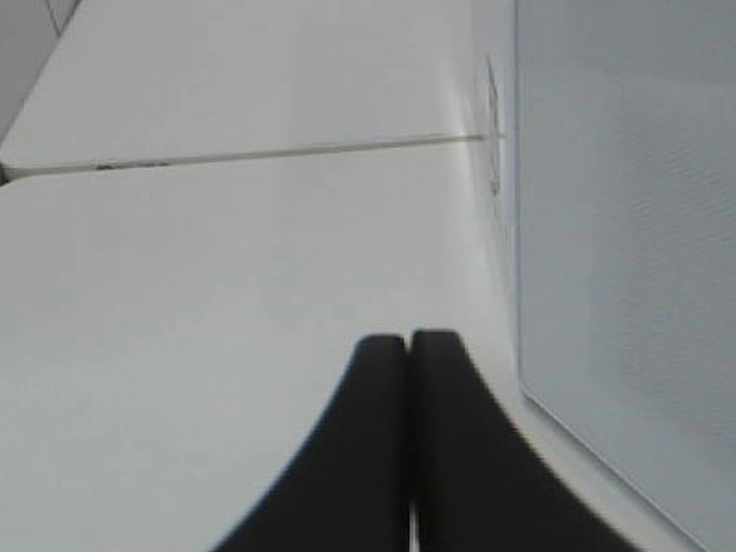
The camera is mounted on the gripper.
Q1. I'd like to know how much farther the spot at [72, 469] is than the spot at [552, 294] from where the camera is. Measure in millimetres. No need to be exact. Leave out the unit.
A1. 75

